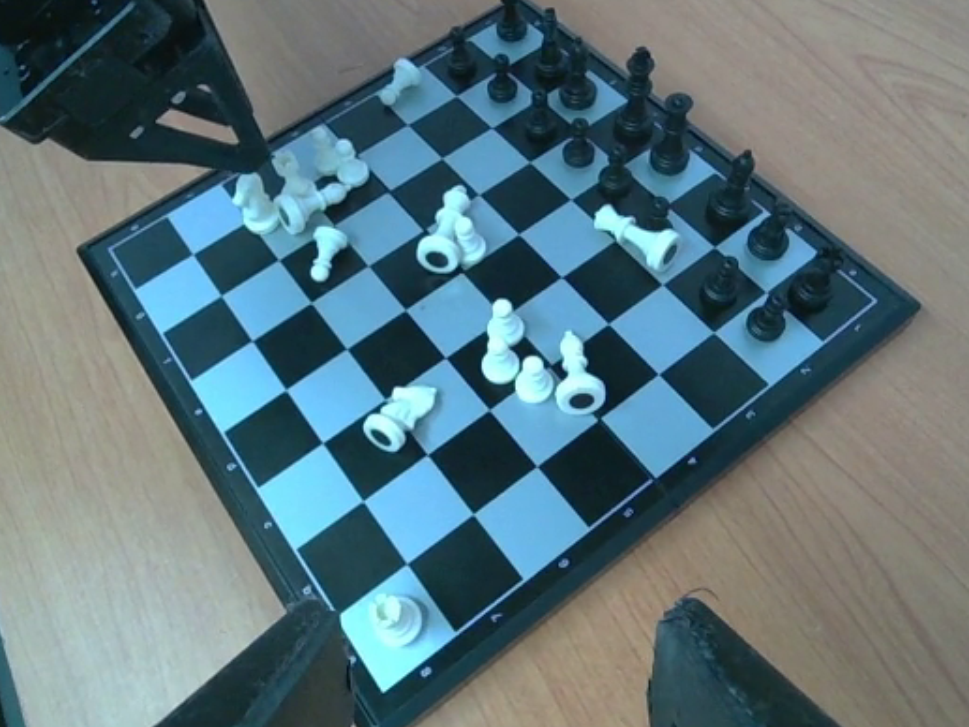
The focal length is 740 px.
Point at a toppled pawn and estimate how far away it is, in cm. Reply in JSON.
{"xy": [387, 428], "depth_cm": 28.9}
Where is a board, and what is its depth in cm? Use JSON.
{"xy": [508, 501], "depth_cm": 28.8}
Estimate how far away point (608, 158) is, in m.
0.339
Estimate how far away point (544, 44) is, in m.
0.384
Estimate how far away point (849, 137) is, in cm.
37.6
